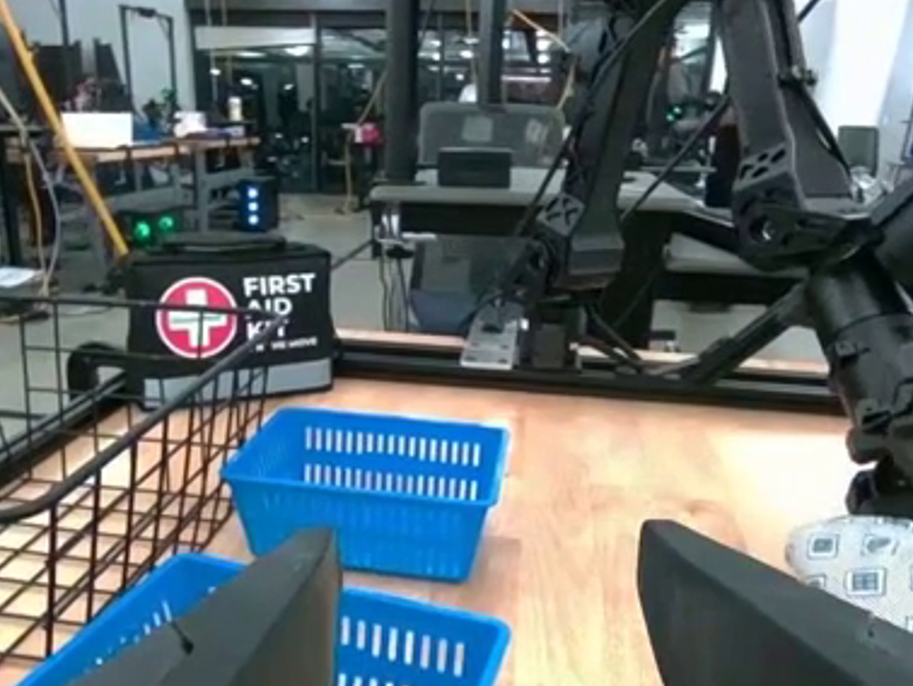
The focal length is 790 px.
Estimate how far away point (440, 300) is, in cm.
154.0
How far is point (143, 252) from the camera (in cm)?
63.0
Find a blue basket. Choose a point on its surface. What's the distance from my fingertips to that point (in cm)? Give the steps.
Where the fingertips would meet: pixel (489, 548), depth ~ 11.0 cm
Blue basket: pixel (339, 464), depth ~ 51.2 cm
Forward = object depth - fingertip depth = 51.2 - 11.0 = 40.2 cm
Right of the fingertips ~ -6.1 cm
Down from the fingertips ~ 1.6 cm
Total distance = sqrt(forward**2 + right**2 + down**2) = sqrt(40.2**2 + (-6.1)**2 + 1.6**2) = 40.7 cm
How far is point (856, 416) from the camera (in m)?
0.412
